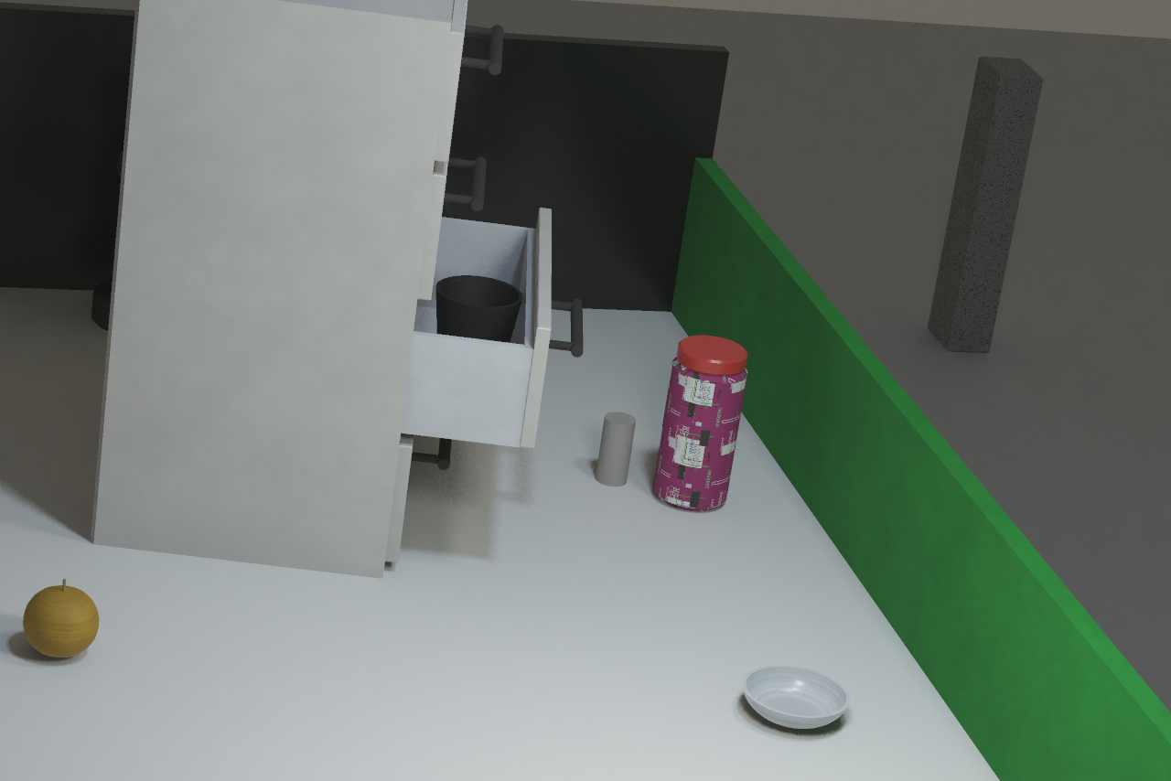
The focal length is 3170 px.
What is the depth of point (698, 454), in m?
2.943
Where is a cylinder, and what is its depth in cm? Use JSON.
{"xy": [615, 449], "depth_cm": 298.4}
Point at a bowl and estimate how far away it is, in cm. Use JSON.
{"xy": [795, 696], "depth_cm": 264.1}
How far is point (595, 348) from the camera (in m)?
3.320
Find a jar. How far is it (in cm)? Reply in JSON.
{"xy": [701, 422], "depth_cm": 293.1}
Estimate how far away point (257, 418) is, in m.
2.693
